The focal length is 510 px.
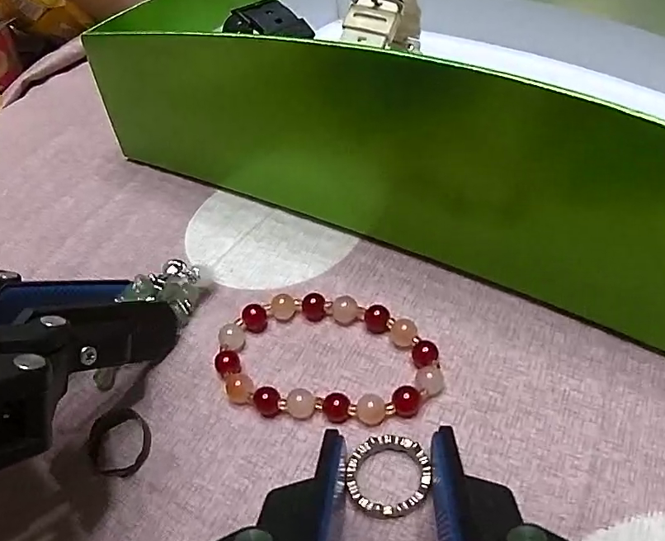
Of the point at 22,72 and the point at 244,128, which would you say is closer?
the point at 244,128

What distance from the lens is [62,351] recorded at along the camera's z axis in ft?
0.359

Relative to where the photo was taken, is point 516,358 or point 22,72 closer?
point 516,358

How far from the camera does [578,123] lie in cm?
10.6

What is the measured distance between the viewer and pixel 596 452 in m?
0.117

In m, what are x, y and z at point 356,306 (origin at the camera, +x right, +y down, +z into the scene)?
(0.007, 0.011, 0.157)

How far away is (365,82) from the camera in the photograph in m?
0.136

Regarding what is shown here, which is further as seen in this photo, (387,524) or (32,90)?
(32,90)

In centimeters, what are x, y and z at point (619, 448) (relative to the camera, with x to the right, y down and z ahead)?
(7.8, 4.8, 11.7)

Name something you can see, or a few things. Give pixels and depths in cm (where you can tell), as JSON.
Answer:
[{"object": "green box", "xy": [465, 192], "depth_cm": 14.2}, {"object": "small dark hair band", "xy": [119, 440]}, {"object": "silver ring bracelet", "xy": [387, 475]}]

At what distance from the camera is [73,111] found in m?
0.316

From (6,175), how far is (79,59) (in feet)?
0.600

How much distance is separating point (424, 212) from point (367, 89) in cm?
4.3

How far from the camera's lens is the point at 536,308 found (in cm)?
15.4

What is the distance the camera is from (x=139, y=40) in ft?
0.583

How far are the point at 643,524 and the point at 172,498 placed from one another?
4.99 inches

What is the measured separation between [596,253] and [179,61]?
0.157 meters

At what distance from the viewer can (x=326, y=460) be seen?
0.331 ft
